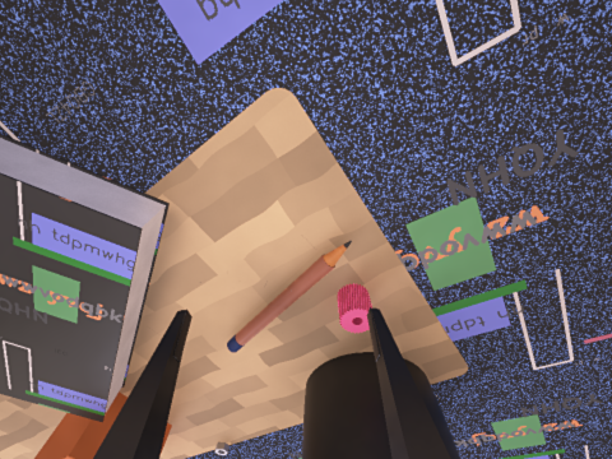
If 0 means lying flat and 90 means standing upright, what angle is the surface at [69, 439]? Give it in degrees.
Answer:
approximately 90°
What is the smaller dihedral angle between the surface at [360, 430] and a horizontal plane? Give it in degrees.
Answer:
approximately 90°
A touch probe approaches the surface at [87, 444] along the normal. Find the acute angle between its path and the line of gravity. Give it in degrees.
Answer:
approximately 90°
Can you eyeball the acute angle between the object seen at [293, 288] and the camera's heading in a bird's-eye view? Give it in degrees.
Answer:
approximately 39°
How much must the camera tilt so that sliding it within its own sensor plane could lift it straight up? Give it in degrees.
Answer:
approximately 60°
